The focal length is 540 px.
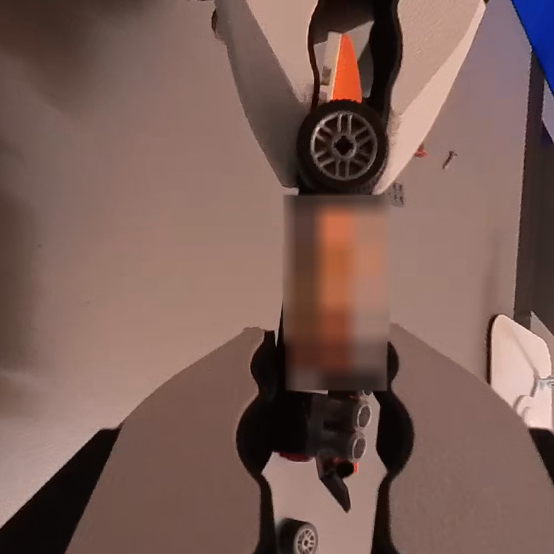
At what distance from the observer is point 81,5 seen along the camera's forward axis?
0.244m

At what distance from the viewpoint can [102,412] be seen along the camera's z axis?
210 millimetres

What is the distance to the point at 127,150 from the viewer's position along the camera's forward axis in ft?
0.803

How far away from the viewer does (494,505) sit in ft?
0.235

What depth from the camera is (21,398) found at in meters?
0.191

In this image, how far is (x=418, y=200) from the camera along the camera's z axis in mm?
421

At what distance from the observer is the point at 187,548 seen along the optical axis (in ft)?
0.225

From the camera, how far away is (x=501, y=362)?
18.97 inches

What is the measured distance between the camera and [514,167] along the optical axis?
1.933ft
